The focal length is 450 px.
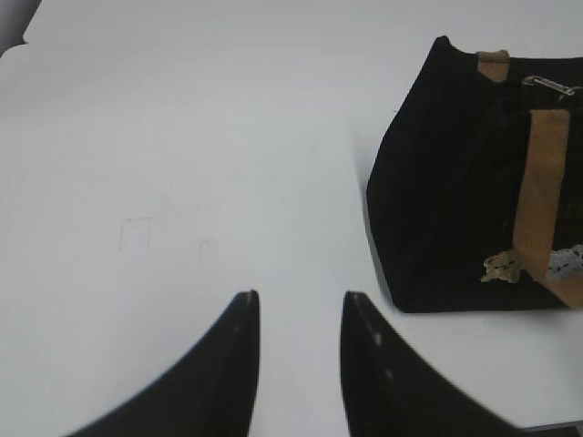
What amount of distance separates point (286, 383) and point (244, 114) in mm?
351

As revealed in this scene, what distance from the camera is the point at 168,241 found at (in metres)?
0.45

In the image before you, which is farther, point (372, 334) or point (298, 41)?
point (298, 41)

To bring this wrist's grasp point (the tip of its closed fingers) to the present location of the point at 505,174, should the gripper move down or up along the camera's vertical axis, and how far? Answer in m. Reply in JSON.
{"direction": "up", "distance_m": 0.055}

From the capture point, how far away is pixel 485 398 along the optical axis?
352 millimetres

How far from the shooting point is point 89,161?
1.723 ft

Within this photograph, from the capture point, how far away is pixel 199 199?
1.597 feet

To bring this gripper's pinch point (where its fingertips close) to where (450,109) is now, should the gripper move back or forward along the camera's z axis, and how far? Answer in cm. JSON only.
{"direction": "forward", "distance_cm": 20.8}

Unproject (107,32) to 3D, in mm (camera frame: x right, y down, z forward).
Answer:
(-293, -273, 721)

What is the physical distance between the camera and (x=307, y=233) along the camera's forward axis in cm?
45.7

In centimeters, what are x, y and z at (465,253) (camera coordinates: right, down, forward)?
(13.2, 3.8, 34.2)

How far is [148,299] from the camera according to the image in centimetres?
40.7

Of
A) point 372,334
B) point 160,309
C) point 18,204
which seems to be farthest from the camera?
point 18,204

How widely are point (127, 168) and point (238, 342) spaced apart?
46.9cm

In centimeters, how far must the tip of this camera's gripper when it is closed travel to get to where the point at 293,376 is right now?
26.3

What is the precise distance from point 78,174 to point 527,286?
466 millimetres

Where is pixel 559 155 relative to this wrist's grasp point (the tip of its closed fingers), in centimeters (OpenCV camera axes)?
(16.9, -6.6, 16.9)

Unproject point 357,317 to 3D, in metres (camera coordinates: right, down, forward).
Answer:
(0.015, 0.026, 0.101)

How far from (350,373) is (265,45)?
66.2cm

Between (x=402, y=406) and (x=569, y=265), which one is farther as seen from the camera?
(x=569, y=265)

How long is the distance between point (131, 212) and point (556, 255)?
1.281 ft

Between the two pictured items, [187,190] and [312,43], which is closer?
[187,190]

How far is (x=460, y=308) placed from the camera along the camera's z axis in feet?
1.28

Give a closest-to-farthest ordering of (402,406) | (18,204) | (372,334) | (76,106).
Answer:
(402,406), (372,334), (18,204), (76,106)

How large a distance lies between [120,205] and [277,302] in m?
0.21

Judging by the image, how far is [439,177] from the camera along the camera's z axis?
332 mm

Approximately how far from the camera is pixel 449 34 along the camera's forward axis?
28.50 inches
